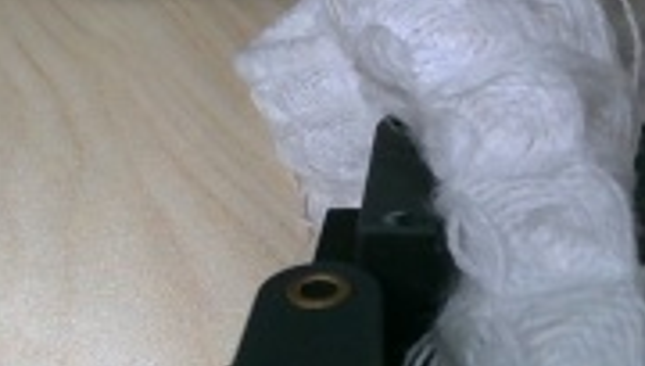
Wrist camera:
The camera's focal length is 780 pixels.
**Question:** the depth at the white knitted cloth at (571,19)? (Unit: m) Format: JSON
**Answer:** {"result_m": 0.08}

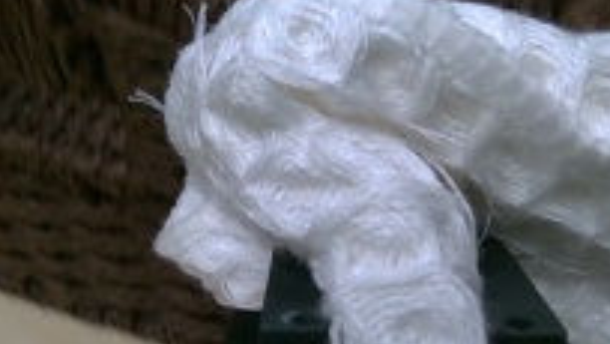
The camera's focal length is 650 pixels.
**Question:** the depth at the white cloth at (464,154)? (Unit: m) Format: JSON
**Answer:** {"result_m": 0.08}

